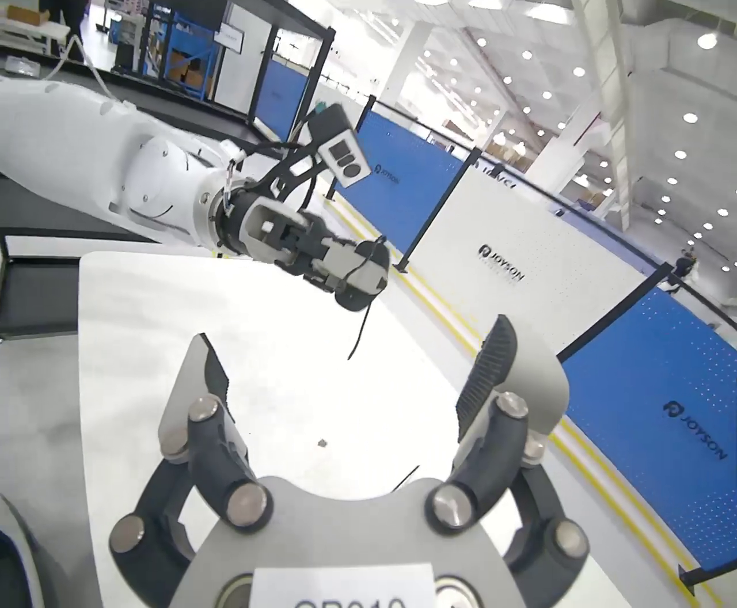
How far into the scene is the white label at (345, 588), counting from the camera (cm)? Roughly 4.5 cm.
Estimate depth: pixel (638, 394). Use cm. Estimated at 123.7 cm.
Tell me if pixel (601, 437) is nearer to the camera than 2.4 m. yes
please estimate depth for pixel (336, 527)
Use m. About 0.055 m.
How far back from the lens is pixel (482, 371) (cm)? About 9.9 cm.
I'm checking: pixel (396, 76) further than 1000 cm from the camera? no
